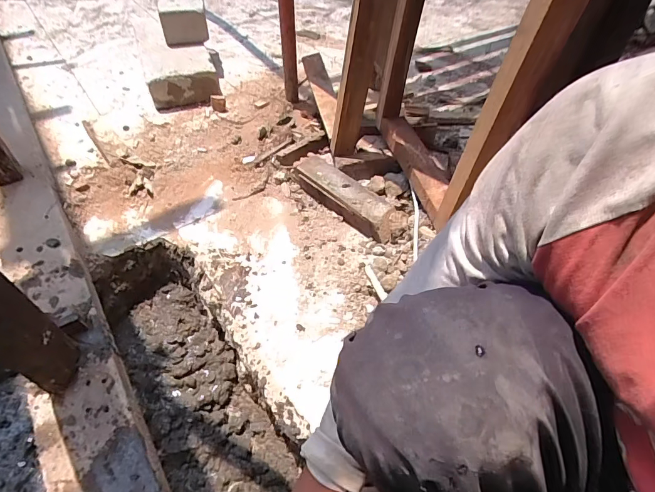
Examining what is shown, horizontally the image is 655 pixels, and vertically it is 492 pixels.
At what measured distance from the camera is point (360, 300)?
2.409 ft

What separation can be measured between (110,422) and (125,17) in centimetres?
164.7

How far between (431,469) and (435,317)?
0.070m

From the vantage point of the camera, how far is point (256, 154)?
101.0 cm

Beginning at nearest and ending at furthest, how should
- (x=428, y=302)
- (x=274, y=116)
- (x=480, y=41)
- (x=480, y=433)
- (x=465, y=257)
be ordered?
(x=480, y=433)
(x=428, y=302)
(x=465, y=257)
(x=274, y=116)
(x=480, y=41)

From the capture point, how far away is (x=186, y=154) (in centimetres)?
102.7

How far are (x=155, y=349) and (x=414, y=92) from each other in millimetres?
1041

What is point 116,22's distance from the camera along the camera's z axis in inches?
62.20

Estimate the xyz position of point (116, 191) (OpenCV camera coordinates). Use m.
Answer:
(-0.483, -0.124, 0.915)

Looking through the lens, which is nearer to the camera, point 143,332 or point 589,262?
point 589,262

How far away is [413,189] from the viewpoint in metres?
0.839

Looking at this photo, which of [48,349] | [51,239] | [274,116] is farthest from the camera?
[274,116]

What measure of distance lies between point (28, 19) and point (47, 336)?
165.1 centimetres

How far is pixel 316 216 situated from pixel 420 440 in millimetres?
723

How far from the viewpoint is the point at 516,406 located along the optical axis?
0.573 feet

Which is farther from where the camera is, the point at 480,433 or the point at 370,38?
the point at 370,38

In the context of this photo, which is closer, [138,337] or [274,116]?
[138,337]

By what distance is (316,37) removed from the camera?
1557 millimetres

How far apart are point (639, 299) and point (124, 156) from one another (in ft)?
3.349

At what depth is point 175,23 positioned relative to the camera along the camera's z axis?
120.5 cm

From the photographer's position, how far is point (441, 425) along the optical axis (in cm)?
17.5

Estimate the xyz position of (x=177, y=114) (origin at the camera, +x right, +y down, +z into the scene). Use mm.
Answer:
(-431, -377, 1141)

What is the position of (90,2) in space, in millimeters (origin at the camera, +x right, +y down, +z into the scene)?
(-1014, -1044, 1716)
